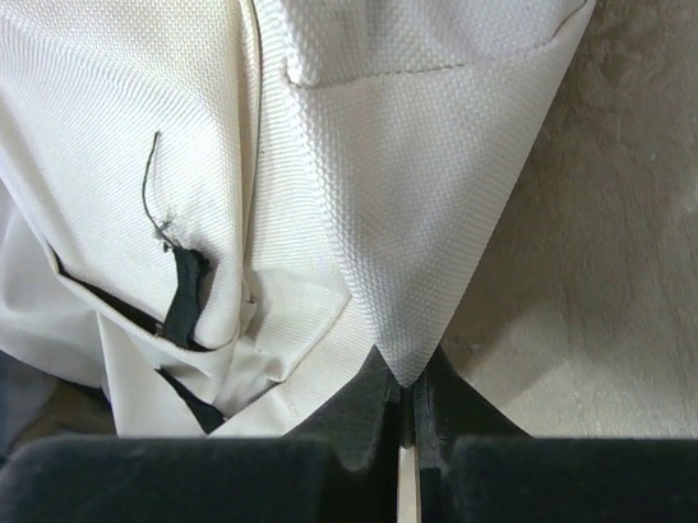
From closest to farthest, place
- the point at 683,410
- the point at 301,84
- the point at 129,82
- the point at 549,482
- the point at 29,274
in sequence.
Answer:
the point at 549,482, the point at 301,84, the point at 683,410, the point at 129,82, the point at 29,274

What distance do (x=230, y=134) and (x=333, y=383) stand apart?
0.090 m

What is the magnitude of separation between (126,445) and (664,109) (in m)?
0.114

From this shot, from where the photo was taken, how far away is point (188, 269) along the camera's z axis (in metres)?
0.173

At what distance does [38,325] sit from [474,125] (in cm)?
30.9

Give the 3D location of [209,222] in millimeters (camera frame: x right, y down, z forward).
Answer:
(-38, -11, 162)

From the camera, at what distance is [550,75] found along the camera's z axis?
0.328 feet

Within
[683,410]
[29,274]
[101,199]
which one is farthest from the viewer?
[29,274]

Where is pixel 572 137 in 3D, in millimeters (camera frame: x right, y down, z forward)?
(52, -29, 124)

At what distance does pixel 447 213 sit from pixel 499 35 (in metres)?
0.033

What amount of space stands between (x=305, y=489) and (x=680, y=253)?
107 millimetres

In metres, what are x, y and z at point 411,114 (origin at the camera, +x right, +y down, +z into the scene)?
(0.011, -0.026, 0.099)

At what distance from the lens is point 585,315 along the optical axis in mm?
132

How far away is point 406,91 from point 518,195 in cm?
5.5

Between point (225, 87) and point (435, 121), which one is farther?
point (225, 87)

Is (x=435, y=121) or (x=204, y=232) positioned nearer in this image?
(x=435, y=121)

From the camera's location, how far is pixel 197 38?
134mm

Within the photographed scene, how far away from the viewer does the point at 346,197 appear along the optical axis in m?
0.099

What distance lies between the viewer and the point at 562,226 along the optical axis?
132 mm

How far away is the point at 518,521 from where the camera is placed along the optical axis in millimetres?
30

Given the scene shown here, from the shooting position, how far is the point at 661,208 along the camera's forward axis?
0.366ft

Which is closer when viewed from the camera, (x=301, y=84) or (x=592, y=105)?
(x=301, y=84)

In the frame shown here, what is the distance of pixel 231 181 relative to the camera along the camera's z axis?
15.0 centimetres
